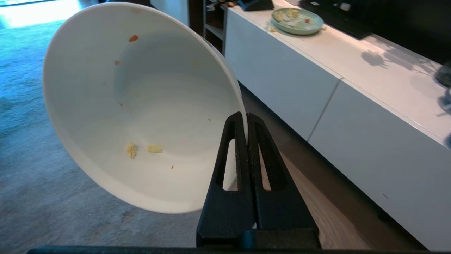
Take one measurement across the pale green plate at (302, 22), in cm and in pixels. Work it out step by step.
True size ≈ 19.3 cm
Edge pixels: (271, 16), (322, 26)
Apparent size = sqrt((322 - 271)^2 + (26 - 16)^2) = 52 px
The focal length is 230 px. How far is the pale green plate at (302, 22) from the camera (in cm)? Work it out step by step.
Depth = focal length * true size / apparent size = 230 * 19.3 / 52 = 85.4 cm
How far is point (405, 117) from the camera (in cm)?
58.5
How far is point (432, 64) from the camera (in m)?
0.770
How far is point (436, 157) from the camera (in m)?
0.552
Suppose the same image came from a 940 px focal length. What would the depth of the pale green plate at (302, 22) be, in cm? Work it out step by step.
Depth = focal length * true size / apparent size = 940 * 19.3 / 52 = 348.9 cm
